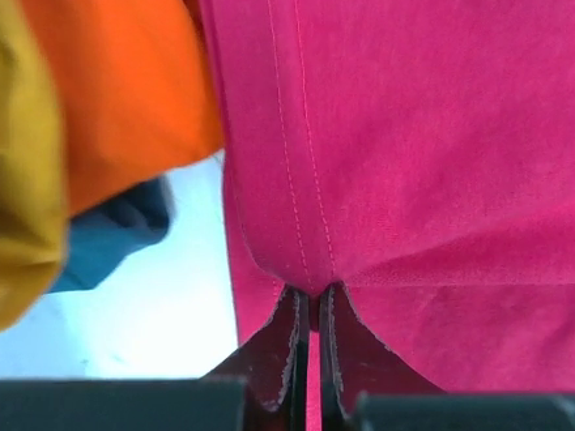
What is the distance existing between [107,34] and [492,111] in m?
0.104

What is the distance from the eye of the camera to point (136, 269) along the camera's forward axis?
180mm

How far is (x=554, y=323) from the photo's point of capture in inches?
6.42

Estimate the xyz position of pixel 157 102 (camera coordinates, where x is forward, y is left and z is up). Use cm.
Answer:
(13.8, 3.4, 3.0)

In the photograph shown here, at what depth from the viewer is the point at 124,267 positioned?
180 millimetres

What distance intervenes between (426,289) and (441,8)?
8.4cm

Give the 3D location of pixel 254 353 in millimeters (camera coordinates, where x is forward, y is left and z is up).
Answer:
(90, 6, -24)

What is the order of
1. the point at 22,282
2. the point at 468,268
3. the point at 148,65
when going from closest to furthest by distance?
the point at 22,282, the point at 148,65, the point at 468,268

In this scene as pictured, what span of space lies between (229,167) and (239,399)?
12.2 centimetres

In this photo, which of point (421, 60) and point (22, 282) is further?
point (421, 60)

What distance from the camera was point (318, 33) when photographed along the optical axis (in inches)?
5.56

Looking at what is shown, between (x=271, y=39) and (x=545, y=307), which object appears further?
(x=545, y=307)

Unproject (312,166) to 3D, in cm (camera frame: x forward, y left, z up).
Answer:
(14.9, -0.8, 1.4)

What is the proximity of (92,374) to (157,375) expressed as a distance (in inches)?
0.98

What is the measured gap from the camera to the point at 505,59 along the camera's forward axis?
0.139m

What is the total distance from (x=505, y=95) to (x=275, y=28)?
0.067 meters

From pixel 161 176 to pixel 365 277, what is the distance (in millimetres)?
73

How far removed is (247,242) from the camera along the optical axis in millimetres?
151

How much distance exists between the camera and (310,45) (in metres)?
0.142

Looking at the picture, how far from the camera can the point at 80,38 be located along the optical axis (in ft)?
0.415

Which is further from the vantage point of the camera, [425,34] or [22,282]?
[425,34]

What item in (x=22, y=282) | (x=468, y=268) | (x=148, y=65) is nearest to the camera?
(x=22, y=282)

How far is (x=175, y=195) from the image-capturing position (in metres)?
0.170
